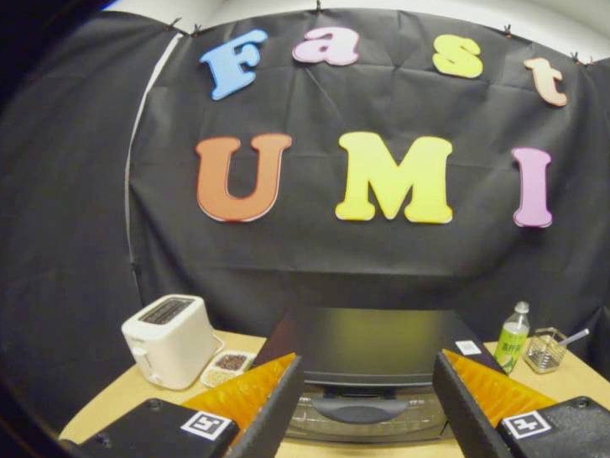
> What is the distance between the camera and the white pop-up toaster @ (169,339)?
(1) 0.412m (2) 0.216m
(1)
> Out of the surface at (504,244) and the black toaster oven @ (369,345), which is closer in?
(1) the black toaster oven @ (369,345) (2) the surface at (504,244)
(1)
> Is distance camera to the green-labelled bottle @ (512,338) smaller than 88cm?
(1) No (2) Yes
(2)
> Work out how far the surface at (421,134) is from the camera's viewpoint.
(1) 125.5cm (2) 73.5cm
(2)
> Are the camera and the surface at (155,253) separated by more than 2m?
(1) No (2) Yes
(1)
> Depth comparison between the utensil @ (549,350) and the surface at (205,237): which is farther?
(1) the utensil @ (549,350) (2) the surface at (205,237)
(2)
